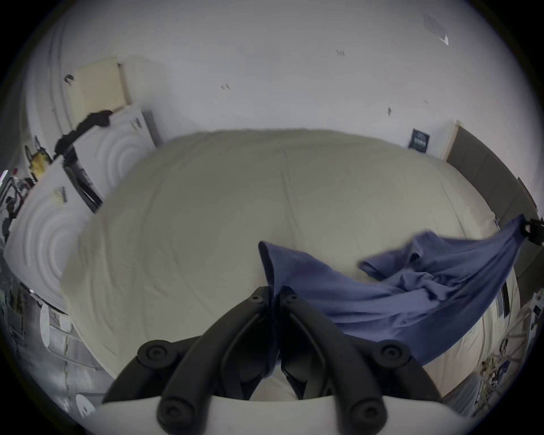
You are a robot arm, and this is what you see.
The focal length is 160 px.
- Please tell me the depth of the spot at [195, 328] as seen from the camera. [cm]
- The depth is 22.3 centimeters.
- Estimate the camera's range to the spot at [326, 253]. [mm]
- 307 millimeters.
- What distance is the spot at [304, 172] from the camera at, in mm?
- Depth: 494 millimeters.
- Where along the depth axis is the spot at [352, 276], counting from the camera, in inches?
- About 10.7 inches from the camera.
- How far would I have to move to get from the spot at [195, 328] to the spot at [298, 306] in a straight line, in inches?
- Close to 10.1 inches.
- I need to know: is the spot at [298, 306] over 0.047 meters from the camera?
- yes
